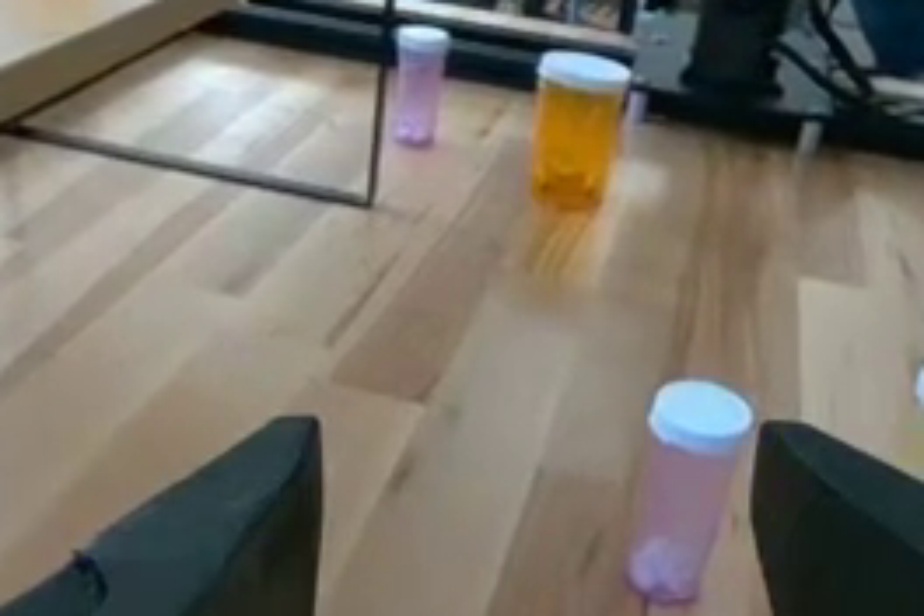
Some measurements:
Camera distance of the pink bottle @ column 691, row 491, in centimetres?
30.8 centimetres

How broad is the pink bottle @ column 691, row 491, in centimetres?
2.4 centimetres

